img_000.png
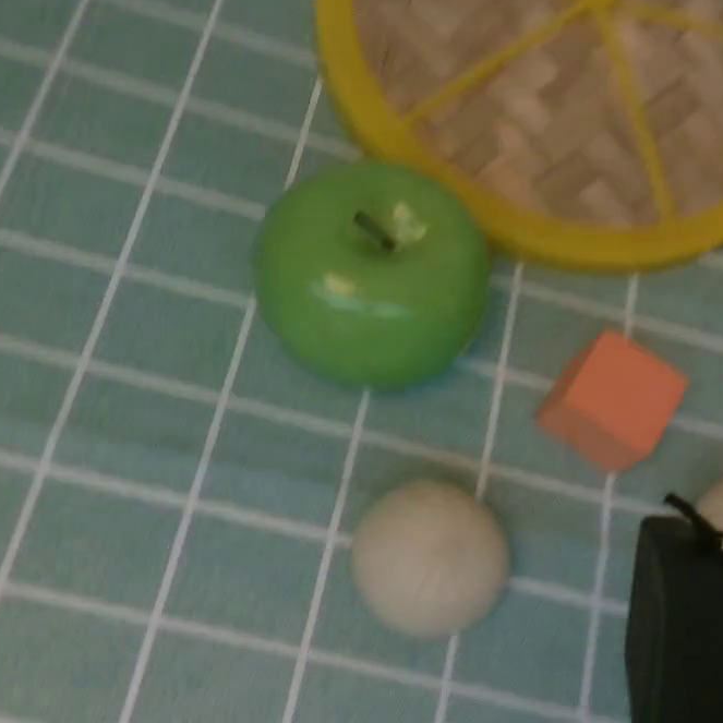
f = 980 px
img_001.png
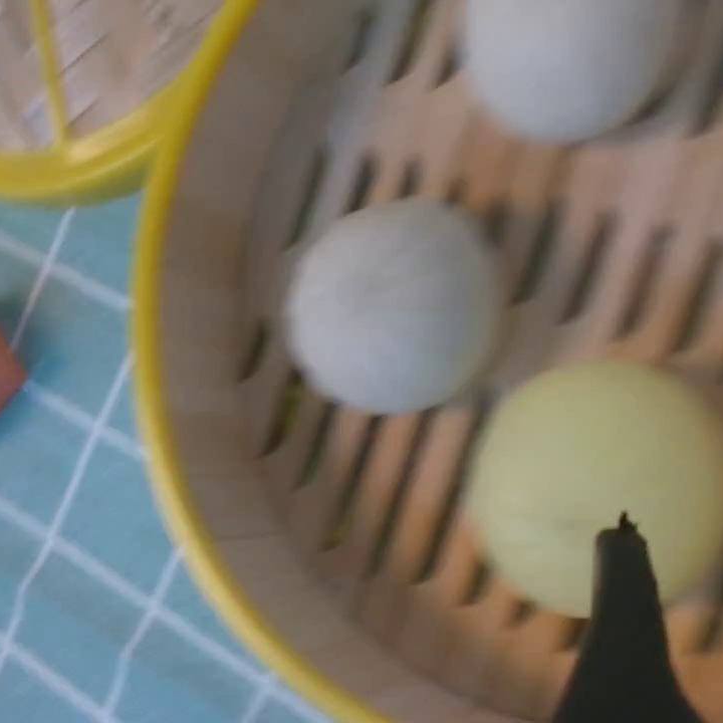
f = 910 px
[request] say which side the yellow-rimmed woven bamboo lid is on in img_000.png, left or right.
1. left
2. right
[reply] 2
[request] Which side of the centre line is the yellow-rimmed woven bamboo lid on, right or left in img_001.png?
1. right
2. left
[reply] 2
